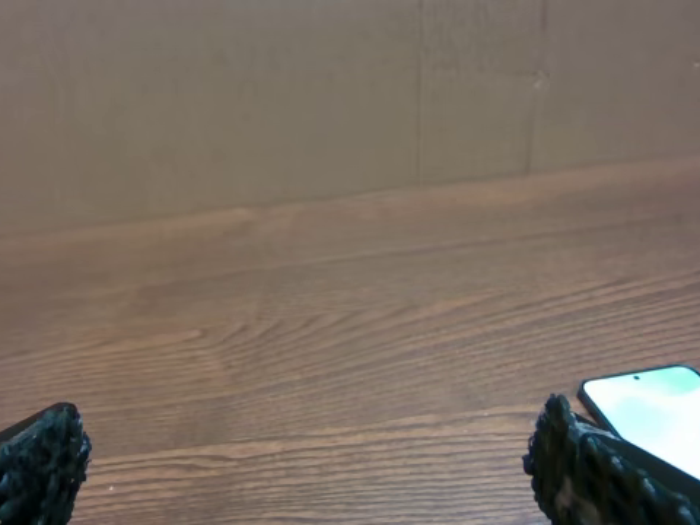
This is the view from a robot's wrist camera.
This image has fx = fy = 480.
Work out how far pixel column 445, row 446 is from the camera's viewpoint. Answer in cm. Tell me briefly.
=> The camera is 28.6 cm from pixel column 445, row 446.
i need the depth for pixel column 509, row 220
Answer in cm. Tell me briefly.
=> That's 52.6 cm.
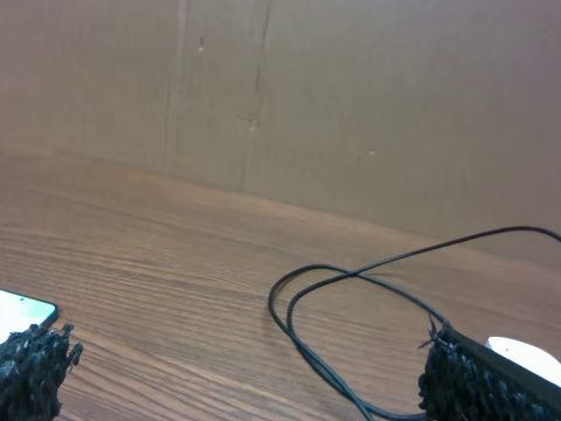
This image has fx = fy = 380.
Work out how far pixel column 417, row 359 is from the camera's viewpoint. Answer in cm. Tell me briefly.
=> The camera is 36.6 cm from pixel column 417, row 359.
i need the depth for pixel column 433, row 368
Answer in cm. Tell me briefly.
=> That's 9.8 cm.
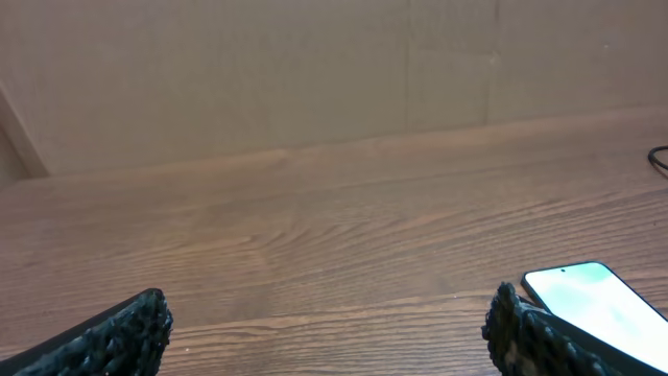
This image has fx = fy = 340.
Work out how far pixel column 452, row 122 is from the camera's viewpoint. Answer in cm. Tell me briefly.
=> The camera is 60.6 cm from pixel column 452, row 122.
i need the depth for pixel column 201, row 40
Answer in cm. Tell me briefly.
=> That's 51.5 cm.
